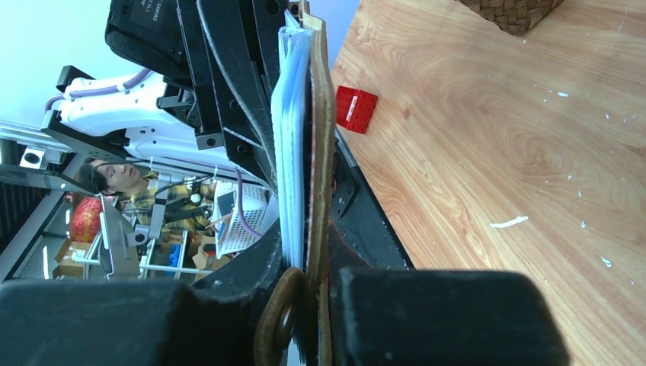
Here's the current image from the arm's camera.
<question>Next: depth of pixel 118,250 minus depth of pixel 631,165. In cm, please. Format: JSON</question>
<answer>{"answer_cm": 54.6}</answer>
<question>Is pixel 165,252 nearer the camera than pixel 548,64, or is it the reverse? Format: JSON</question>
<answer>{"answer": "pixel 548,64"}</answer>
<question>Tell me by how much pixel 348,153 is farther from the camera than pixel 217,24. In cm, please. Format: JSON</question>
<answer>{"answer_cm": 39.3}</answer>
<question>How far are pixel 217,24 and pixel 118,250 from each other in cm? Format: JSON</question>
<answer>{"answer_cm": 74.4}</answer>
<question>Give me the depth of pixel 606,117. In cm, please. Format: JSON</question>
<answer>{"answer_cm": 21.7}</answer>
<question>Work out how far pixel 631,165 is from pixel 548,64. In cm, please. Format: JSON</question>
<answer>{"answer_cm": 10.6}</answer>
